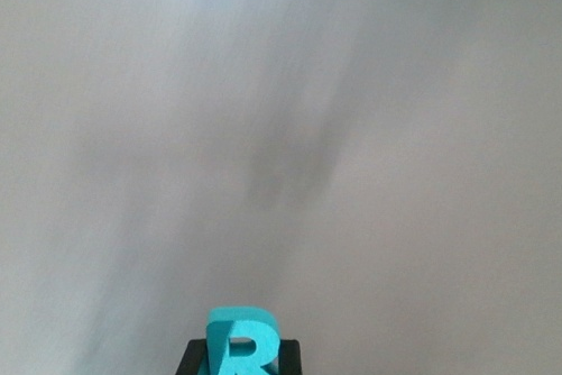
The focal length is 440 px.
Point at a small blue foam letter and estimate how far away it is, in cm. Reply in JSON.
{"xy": [242, 335], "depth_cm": 14.2}
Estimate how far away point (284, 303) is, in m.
0.25
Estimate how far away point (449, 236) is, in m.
0.26
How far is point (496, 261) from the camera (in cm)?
26.4
